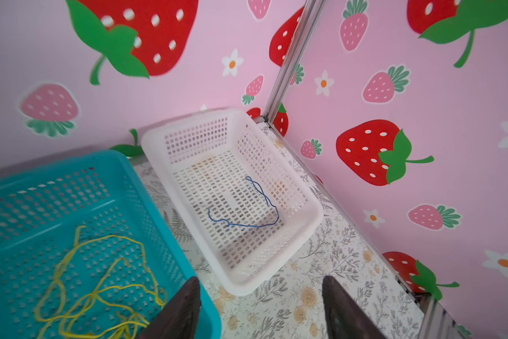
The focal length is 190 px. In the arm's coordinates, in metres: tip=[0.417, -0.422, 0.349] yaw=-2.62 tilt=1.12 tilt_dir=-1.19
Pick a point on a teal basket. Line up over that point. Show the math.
Teal basket: at (89, 191)
Where the gripper would land: (214, 314)
Gap right in the picture ≈ -0.249 m
Gap up in the picture ≈ 0.177 m
Picture right, in the arm's axes = (cos(yaw), sin(yaw)) = (cos(-2.62), sin(-2.62)) = (-0.867, -0.498)
Picture up, in the arm's axes = (-sin(yaw), cos(yaw)) = (0.498, -0.867)
Move = gap right × picture right + gap up × picture up = -0.249 × (-0.867, -0.498) + 0.177 × (0.498, -0.867) = (0.304, -0.029) m
Goal = tip + move = (0.417, -0.422) + (0.304, -0.029) = (0.721, -0.451) m
Distance to move = √(0.304² + (-0.029)²) = 0.305 m
Already lined up (within 0.02 m)? 0.305 ≥ 0.02, so no
